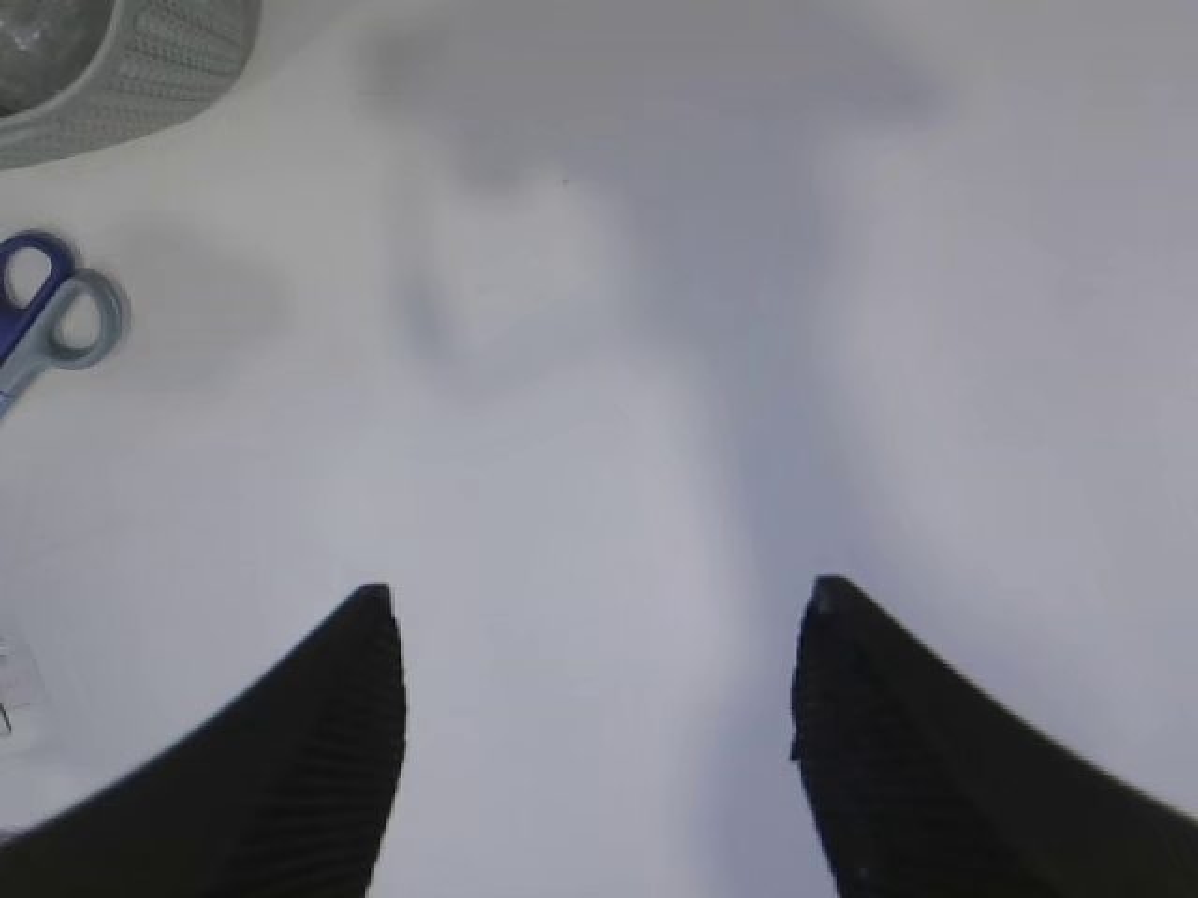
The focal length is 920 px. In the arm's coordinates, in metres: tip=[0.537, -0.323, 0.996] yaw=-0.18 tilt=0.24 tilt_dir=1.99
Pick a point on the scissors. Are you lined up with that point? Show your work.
Scissors: at (30, 335)
Going straight down, the gripper lands at: (660, 355)
Gap right in the picture ≈ -0.223 m
Gap up in the picture ≈ 0.003 m
Picture right, in the arm's axes = (cos(yaw), sin(yaw)) = (cos(-0.18), sin(-0.18)) = (0.984, -0.179)
Picture up, in the arm's axes = (-sin(yaw), cos(yaw)) = (0.179, 0.984)
Move = gap right * picture right + gap up * picture up = -0.223 * (0.984, -0.179) + 0.003 * (0.179, 0.984) = (-0.219, 0.043) m
Target = tip + move = (0.537, -0.323) + (-0.219, 0.043) = (0.318, -0.280) m
Distance to move = sqrt((-0.219)^2 + 0.043^2) = 0.223 m
Lined up (within 0.02 m)? 0.223 >= 0.02, so no
